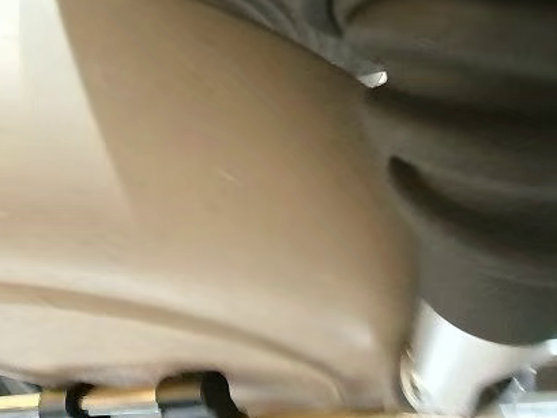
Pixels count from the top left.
How far from the spot at pixel 44,140 is the spot at pixel 542,415, in centimeters?
=> Best guess: 10.1 cm.
Distance, the spot at pixel 262,228 to the spot at pixel 60,169, in centimeters?
=> Approximately 3.4 cm.
The spot at pixel 60,169 closer than 20 cm to the lens? Yes or no?
=> Yes
